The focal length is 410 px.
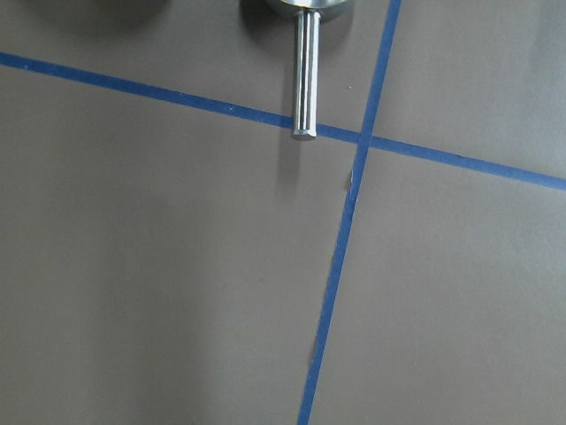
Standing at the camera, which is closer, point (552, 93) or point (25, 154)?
point (25, 154)

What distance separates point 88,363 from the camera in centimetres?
34.6

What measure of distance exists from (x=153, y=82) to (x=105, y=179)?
3.53 inches

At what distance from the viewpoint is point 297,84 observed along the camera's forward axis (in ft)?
0.983

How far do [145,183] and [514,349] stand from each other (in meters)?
0.365

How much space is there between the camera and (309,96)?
29.7cm

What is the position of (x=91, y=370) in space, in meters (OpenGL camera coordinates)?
(-0.164, -0.135, -0.347)

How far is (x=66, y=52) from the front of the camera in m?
0.334

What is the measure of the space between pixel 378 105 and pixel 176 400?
311 millimetres

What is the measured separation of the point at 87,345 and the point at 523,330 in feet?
1.277

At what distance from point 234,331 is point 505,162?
0.285 meters

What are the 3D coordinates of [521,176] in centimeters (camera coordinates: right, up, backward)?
(21.6, 3.1, -37.2)

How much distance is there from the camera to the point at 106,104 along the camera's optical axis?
0.338 metres

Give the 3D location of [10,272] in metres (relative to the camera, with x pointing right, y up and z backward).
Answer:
(-0.227, -0.051, -0.338)

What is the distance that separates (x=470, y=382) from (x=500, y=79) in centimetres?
27.7

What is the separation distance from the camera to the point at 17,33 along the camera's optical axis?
0.330 metres

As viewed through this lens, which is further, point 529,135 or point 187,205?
point 529,135

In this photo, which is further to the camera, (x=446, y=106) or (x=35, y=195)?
(x=446, y=106)

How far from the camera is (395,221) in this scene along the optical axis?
36.3cm

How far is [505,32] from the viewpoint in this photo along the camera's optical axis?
0.364 meters

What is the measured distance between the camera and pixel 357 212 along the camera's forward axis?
0.360 m
